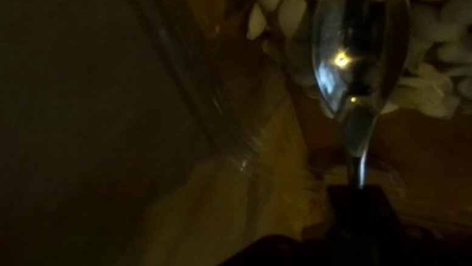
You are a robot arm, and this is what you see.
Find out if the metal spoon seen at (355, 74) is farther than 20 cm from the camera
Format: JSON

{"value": false}

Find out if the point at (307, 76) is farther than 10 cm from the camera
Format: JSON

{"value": true}

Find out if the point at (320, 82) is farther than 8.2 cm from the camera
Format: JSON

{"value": true}

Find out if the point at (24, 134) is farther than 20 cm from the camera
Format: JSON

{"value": false}

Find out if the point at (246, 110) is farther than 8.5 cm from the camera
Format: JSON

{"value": true}

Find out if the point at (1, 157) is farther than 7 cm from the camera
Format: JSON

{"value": true}

